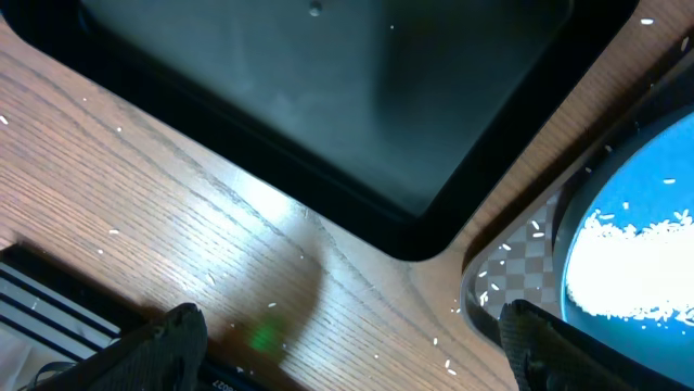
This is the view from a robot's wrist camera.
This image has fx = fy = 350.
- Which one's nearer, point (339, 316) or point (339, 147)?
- Point (339, 147)
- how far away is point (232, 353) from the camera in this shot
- 28.9 centimeters
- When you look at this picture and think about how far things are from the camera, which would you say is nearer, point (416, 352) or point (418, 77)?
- Point (418, 77)
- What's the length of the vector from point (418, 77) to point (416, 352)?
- 20.5 centimeters
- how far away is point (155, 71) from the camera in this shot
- 21.8 centimeters
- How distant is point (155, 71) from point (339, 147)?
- 12.4 centimeters
